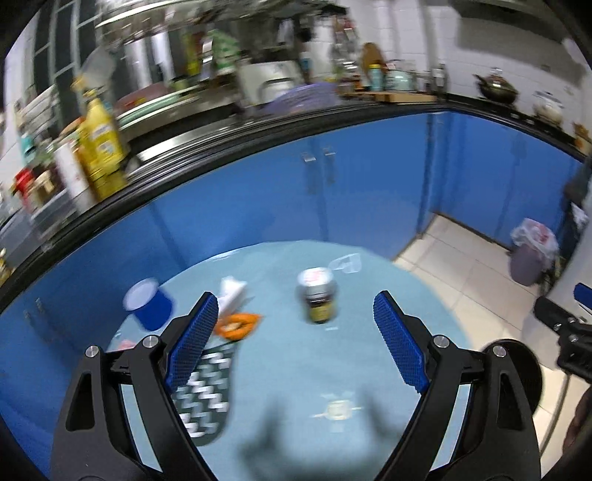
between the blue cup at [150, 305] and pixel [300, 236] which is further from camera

pixel [300, 236]

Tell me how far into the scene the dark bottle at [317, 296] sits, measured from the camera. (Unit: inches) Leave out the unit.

10.2

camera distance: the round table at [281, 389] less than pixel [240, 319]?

Yes.

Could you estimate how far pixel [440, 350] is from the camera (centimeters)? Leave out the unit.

6.4

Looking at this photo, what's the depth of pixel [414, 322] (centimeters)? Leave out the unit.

8.4

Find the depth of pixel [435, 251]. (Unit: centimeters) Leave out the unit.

114.3

